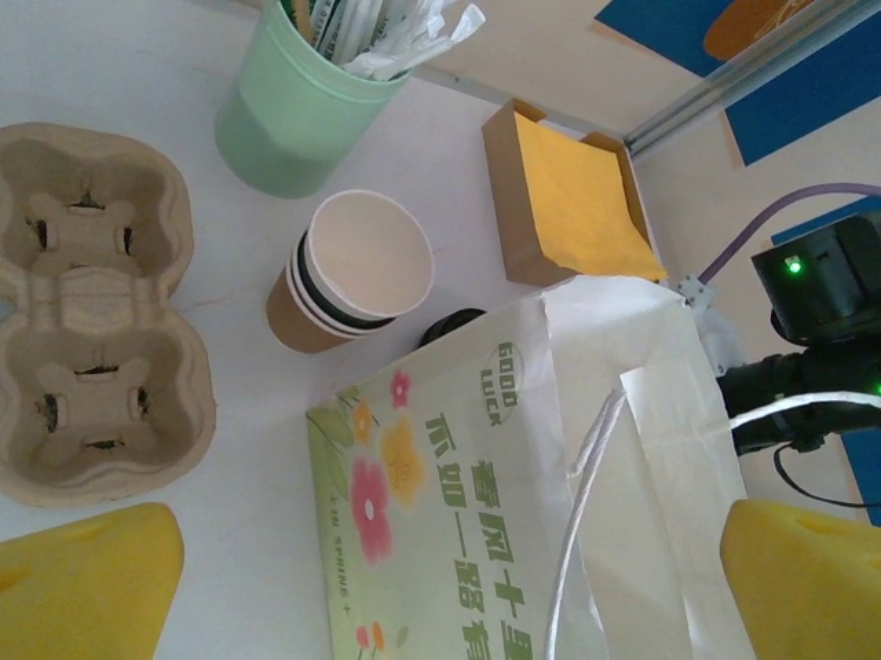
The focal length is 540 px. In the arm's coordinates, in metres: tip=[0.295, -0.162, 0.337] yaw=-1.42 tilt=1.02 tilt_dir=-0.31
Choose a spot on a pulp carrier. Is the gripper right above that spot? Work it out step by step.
Pulp carrier: pixel (90, 310)
Where the gripper would land: (150, 559)
Error right in the picture: about -0.065 m
Error up in the picture: about 0.122 m
Picture right, in the arm's axes = (cos(yaw), sin(yaw)) = (cos(-1.42), sin(-1.42)) = (0.150, -0.989)
Picture up, in the arm's axes = (-sin(yaw), cos(yaw)) = (0.989, 0.150)
Move = error right * picture right + error up * picture up = -0.065 * (0.150, -0.989) + 0.122 * (0.989, 0.150) = (0.111, 0.083) m
Goal = tip + move = (0.295, -0.162) + (0.111, 0.083) = (0.406, -0.079) m
Distance to move = sqrt(0.111^2 + 0.083^2) = 0.139 m
Lined up (within 0.02 m)? 0.139 >= 0.02, so no
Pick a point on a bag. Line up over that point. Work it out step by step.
Bag: pixel (454, 510)
Where the gripper would land: (150, 559)
Error right in the picture: about 0.097 m
Error up in the picture: about 0.019 m
Picture right, in the arm's axes = (cos(yaw), sin(yaw)) = (cos(-1.42), sin(-1.42)) = (0.150, -0.989)
Picture up, in the arm's axes = (-sin(yaw), cos(yaw)) = (0.989, 0.150)
Move = error right * picture right + error up * picture up = 0.097 * (0.150, -0.989) + 0.019 * (0.989, 0.150) = (0.033, -0.093) m
Goal = tip + move = (0.295, -0.162) + (0.033, -0.093) = (0.328, -0.255) m
Distance to move = sqrt(0.033^2 + (-0.093)^2) = 0.099 m
Lined up before moving (within 0.02 m)? 0.099 >= 0.02, so no
